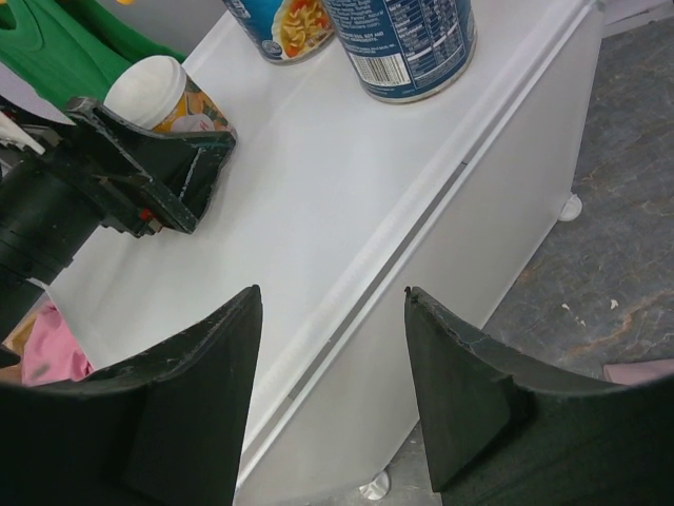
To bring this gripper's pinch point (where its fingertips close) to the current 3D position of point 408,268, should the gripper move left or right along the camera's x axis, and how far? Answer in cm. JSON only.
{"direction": "right", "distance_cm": 4.3}

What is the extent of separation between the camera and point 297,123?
31.1 cm

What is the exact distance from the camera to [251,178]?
30.5cm

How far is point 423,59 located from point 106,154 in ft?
0.63

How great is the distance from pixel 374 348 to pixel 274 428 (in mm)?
78

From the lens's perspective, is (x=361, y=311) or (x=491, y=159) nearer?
(x=361, y=311)

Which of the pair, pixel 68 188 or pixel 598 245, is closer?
pixel 68 188

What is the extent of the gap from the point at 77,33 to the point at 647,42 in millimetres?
683

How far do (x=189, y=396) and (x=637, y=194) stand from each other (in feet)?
1.86

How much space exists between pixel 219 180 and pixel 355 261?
0.464 feet

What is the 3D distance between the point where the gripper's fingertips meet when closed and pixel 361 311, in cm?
8.3

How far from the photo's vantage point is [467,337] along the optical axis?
9.8cm

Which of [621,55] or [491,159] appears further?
[621,55]

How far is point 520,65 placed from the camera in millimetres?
246

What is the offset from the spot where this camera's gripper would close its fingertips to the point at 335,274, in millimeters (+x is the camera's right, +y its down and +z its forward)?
(1, -5, 93)

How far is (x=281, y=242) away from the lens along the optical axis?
0.881ft

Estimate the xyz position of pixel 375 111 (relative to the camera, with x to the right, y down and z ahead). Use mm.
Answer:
(27, -100, 286)

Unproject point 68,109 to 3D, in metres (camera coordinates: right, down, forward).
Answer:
(-0.134, -0.073, 0.204)

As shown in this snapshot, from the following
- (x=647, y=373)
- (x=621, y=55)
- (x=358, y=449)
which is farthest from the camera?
(x=621, y=55)

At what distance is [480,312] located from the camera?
1.439 ft

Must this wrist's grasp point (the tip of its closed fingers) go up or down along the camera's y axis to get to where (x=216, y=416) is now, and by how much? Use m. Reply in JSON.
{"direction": "down", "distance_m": 0.020}

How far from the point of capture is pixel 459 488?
0.289 feet

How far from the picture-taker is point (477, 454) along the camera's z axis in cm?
7.6

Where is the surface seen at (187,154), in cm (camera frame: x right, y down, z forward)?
(-10.0, -6.7, 27.4)

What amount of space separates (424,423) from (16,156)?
262 millimetres

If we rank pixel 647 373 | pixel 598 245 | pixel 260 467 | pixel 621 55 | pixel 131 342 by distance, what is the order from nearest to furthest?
pixel 260 467 → pixel 131 342 → pixel 647 373 → pixel 598 245 → pixel 621 55

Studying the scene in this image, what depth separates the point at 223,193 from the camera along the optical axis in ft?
1.02
